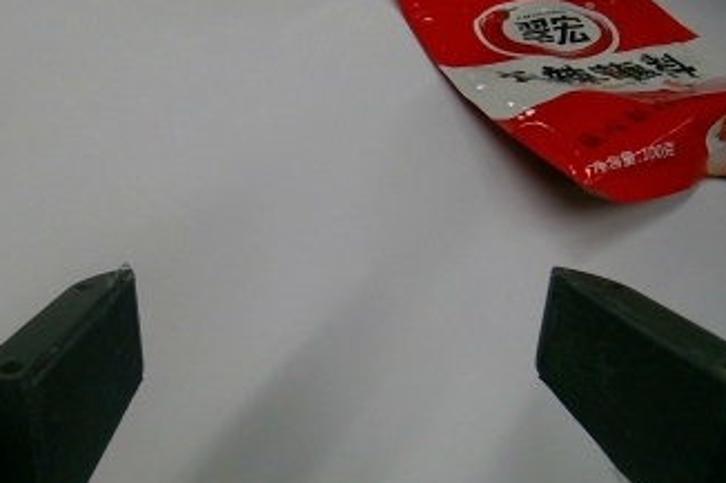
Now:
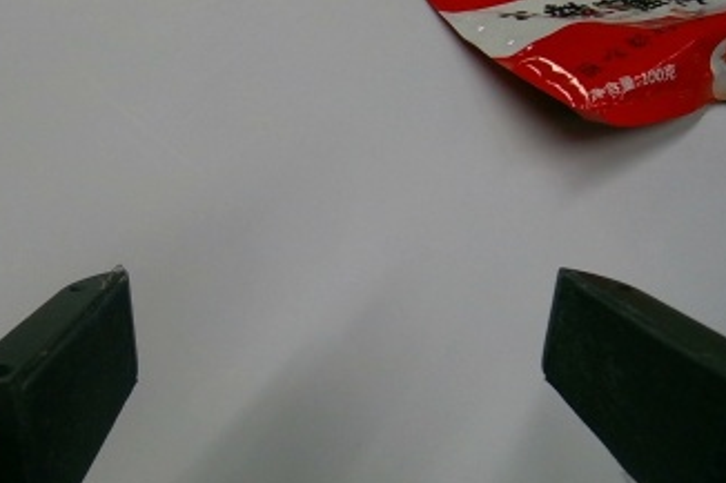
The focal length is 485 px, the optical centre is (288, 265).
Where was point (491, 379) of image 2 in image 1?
[489, 467]
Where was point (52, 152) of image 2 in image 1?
[35, 191]
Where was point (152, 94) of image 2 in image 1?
[144, 134]
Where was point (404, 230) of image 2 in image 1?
[401, 297]
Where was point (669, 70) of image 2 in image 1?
[668, 147]
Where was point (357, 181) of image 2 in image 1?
[354, 240]
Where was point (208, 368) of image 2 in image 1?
[191, 443]
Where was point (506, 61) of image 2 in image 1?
[506, 123]
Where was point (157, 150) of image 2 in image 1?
[146, 195]
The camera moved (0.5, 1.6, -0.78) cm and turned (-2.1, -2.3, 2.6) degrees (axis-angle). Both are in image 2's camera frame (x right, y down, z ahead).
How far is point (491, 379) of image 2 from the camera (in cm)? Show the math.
In image 1: (489, 467)
Lens distortion: small
Corrected for the turn = (489, 467) rotated by (2.1, 2.3, -2.6) degrees = (518, 440)
Shift in y = 440 - 379 = 61 px
Pixels from centre = 440 - 265 = 175 px
Depth = (focal length * move down - pixels from centre * move ahead) / shift = (485 * 1.6 - 175 * (-0.78)) / 61 = (776 - (-136.5)) / 61 = 912.5 / 61 = 15.0 cm
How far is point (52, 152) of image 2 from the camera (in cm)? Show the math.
In image 1: (35, 191)
Lens distortion: small
Corrected for the turn = (35, 191) rotated by (2.1, 2.3, -2.6) degrees = (54, 185)
Shift in y = 185 - 152 = 33 px
Pixels from centre = 185 - 265 = -80 px
Depth = (focal length * move down - pixels from centre * move ahead) / shift = (485 * 1.6 - (-80) * (-0.78)) / 33 = (776 - 62.4) / 33 = 713.6 / 33 = 21.6 cm
